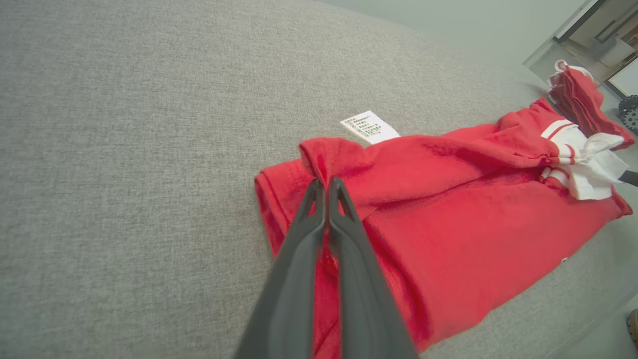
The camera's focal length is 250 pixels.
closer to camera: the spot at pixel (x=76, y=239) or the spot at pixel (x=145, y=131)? The spot at pixel (x=76, y=239) is in front.
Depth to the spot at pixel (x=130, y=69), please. I'd say 6 inches.
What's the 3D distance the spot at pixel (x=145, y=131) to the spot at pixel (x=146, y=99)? The distance is about 1 inch.
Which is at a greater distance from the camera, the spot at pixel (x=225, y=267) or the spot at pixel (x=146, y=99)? The spot at pixel (x=146, y=99) is deeper.
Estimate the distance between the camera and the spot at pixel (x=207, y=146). Approximately 6 inches.
